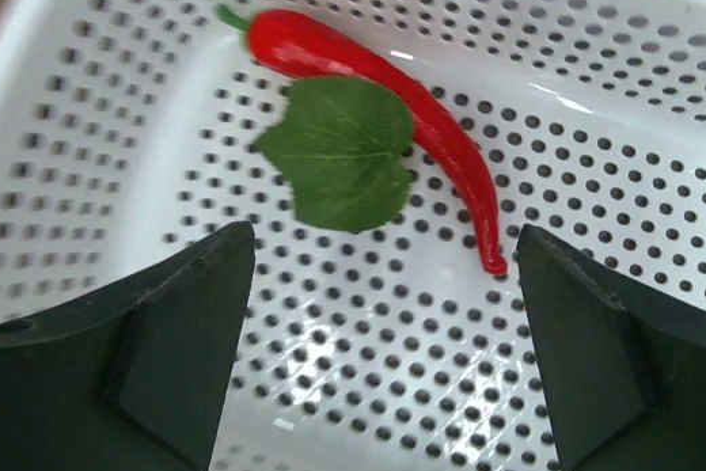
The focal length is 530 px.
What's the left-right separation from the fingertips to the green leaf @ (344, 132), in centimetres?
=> Left: 1.9 cm.
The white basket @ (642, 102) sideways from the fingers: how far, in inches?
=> Right: 4.6 in.
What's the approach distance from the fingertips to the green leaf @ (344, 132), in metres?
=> 0.084 m.
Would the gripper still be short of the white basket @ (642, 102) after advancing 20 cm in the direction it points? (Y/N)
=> N.
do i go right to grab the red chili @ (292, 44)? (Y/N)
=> N.
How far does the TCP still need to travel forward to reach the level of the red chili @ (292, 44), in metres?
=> 0.111 m.
